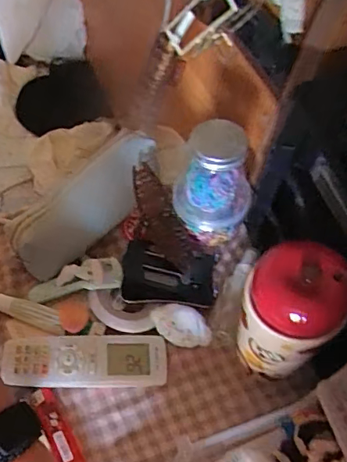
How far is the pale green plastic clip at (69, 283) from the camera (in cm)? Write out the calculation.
Edge pixels: (27, 294), (123, 275)
Real span ≈ 10.5 cm
Apparent span = √((123 - 27)² + (294 - 275)²) = 98 px
Focal length ≈ 480 px
Distance from the camera = focal length · real span / apparent span = 480 · 10.5 / 98 = 51.4 cm
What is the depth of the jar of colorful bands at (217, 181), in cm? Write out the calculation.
Edge pixels: (235, 123), (198, 239)
Real span ≈ 12.7 cm
Apparent span = √((235 - 198)² + (239 - 123)²) = 122 px
Distance from the camera = focal length · real span / apparent span = 480 · 12.7 / 122 = 50.0 cm
